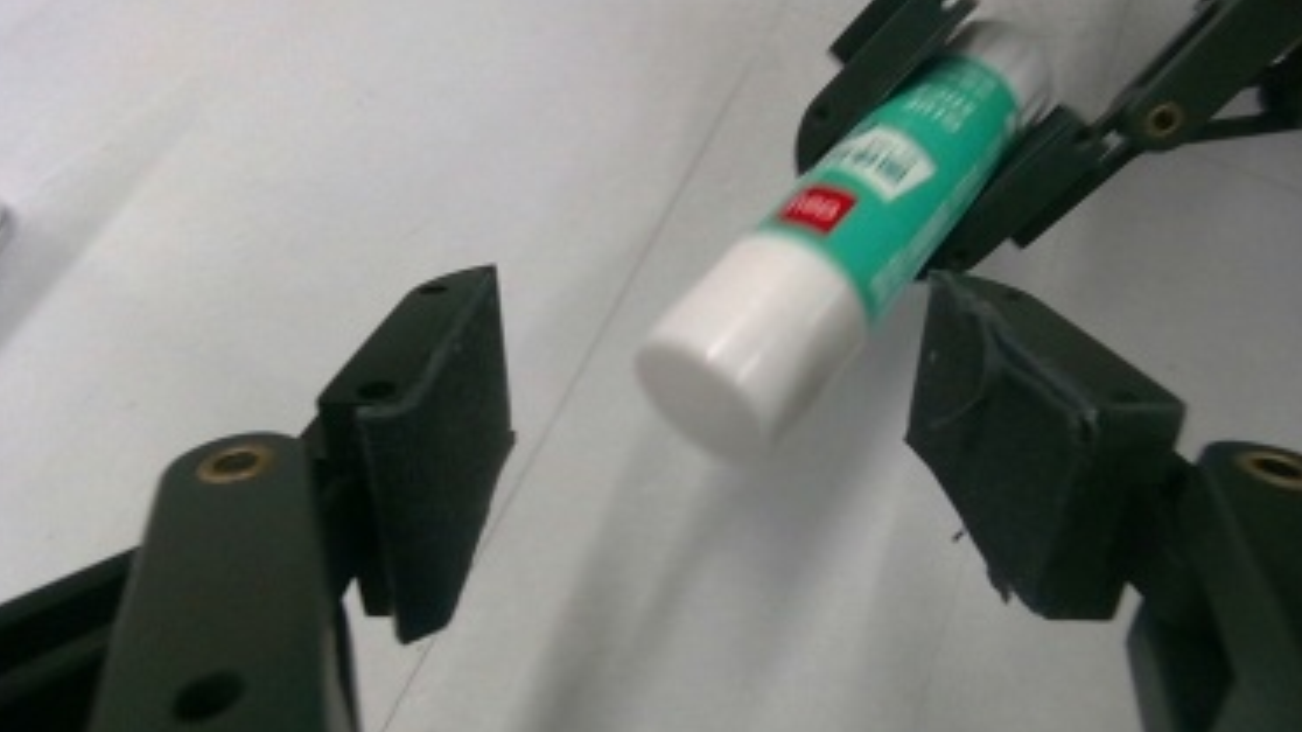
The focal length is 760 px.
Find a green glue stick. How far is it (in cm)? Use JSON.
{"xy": [757, 337], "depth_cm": 10.7}
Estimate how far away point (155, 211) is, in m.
0.185
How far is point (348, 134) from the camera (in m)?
0.196
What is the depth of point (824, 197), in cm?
11.7
